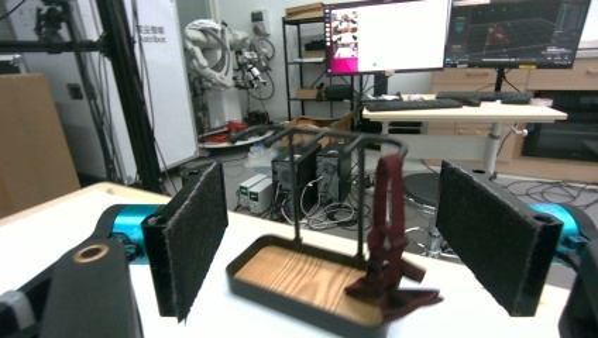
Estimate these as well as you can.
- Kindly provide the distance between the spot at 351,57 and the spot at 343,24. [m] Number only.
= 0.17
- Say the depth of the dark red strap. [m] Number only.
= 0.29
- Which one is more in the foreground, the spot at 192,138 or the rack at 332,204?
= rack at 332,204
